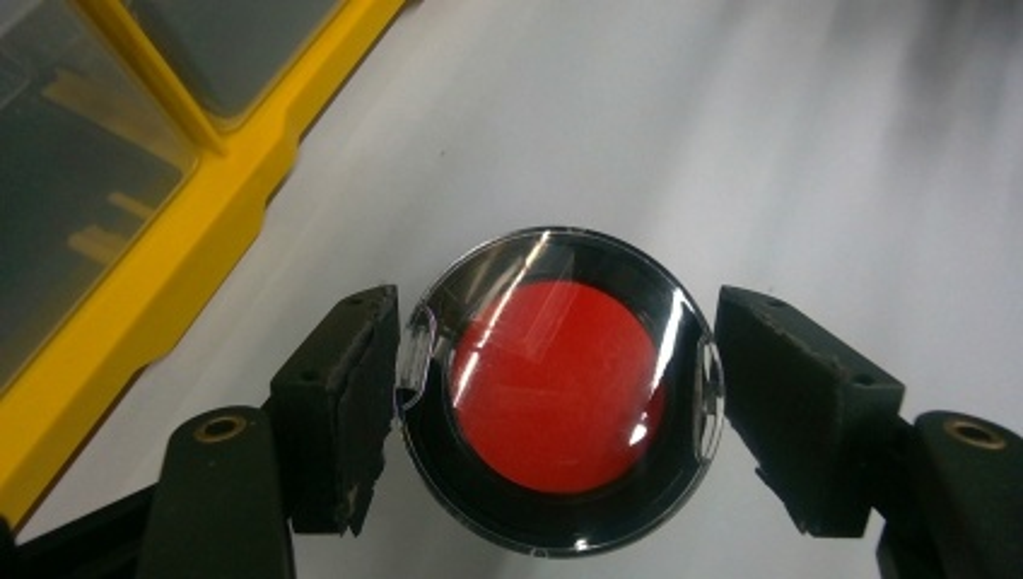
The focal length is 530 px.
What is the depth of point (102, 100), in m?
0.122
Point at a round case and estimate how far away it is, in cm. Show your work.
Location: (556, 392)
Endpoints: (443, 275), (675, 507)
Apparent size = √((675 − 443)² + (507 − 275)²) = 328 px
Physical size ≈ 5.1 cm
Depth = focal length × physical size / apparent size = 530 × 5.1 / 328 = 8.2 cm
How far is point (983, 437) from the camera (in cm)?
6.2
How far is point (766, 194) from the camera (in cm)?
20.0
